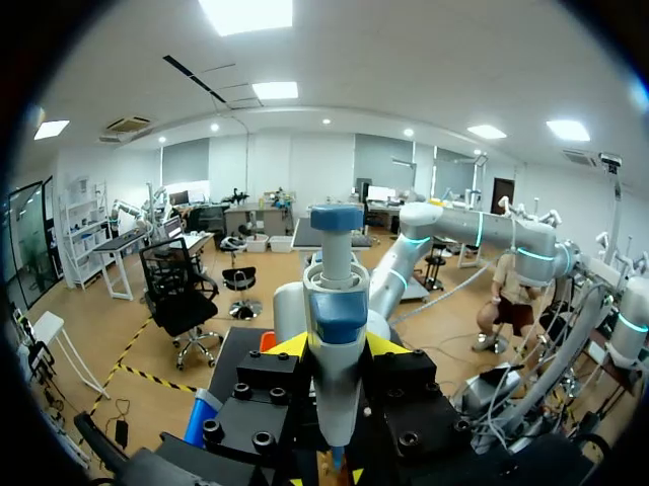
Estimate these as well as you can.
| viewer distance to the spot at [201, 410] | 0.225 metres. |
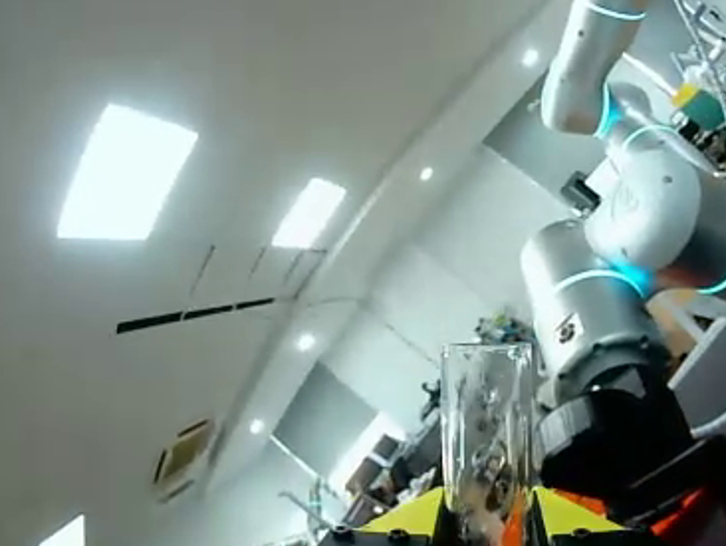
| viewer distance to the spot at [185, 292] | 2.619 metres. |
